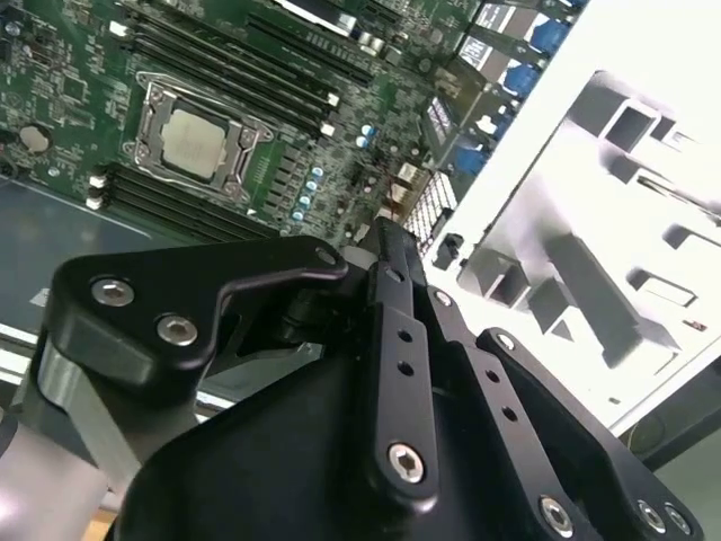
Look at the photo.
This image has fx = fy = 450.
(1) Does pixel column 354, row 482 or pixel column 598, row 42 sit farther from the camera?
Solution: Pixel column 598, row 42
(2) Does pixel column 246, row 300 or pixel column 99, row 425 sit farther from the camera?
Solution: Pixel column 246, row 300
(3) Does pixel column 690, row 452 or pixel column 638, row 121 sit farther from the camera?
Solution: Pixel column 690, row 452
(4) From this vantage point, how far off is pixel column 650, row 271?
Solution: 39.6 centimetres
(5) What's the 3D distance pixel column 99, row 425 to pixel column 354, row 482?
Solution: 4.1 centimetres
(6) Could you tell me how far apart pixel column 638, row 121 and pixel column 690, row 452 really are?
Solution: 204.7 centimetres
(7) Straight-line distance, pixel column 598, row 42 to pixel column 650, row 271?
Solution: 30.6 centimetres
